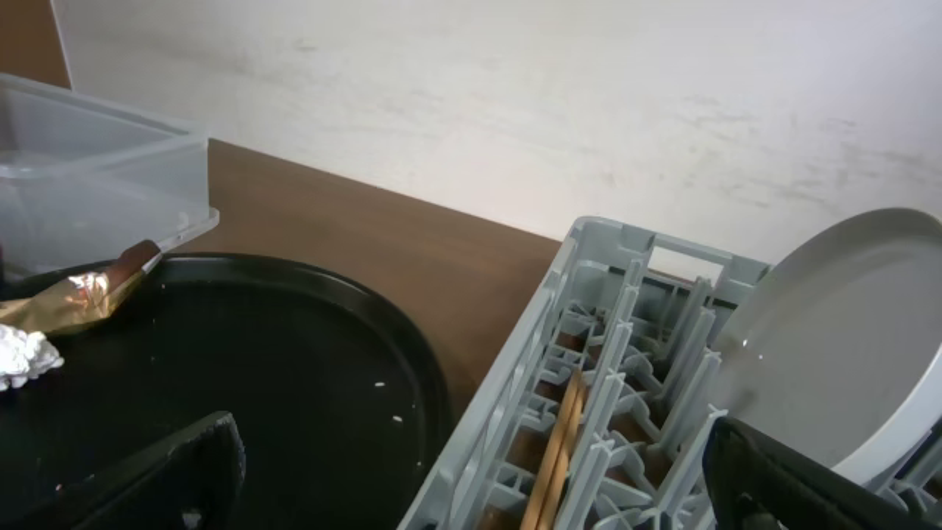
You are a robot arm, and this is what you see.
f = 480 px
camera-to-pale grey round plate at (829, 340) distance (centimetres): 27.1
lateral correction for the pale grey round plate at (829, 340): right
